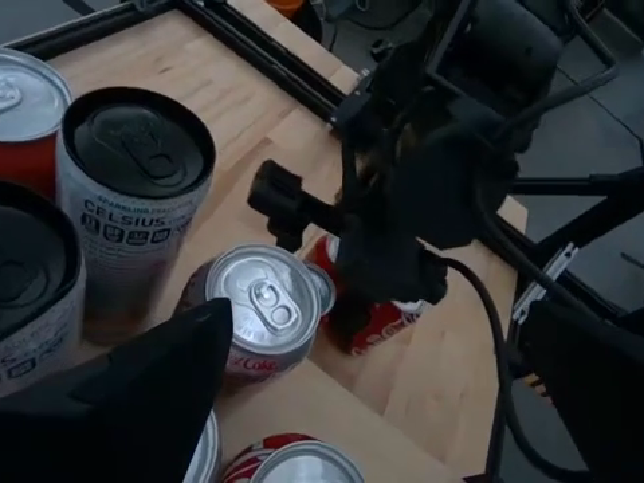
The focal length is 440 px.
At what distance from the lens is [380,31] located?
2859mm

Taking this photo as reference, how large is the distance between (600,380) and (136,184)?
151mm

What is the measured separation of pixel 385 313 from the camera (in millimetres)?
431

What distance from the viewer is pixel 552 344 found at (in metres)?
0.09

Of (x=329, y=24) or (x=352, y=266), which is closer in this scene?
(x=352, y=266)

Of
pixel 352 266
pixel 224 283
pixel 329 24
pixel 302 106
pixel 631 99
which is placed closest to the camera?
pixel 224 283

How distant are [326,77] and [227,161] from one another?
0.31 meters

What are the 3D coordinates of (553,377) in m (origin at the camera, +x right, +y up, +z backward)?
(0.051, -0.030, -0.093)

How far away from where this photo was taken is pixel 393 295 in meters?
0.31

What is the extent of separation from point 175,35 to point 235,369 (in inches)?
25.18

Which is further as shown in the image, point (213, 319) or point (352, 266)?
point (352, 266)

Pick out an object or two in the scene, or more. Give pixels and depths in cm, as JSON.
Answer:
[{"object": "Celsius", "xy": [134, 175], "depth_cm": 16.1}, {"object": "Coke", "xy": [255, 309], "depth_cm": 19.1}]

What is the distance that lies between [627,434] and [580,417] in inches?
0.50

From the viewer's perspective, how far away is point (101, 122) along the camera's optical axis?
0.543 ft

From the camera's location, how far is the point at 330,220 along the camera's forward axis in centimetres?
32.9

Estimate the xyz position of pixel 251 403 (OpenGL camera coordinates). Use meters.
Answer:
(-0.046, -0.107, -0.289)

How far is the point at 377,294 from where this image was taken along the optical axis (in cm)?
31.2

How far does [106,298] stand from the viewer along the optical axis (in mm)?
212
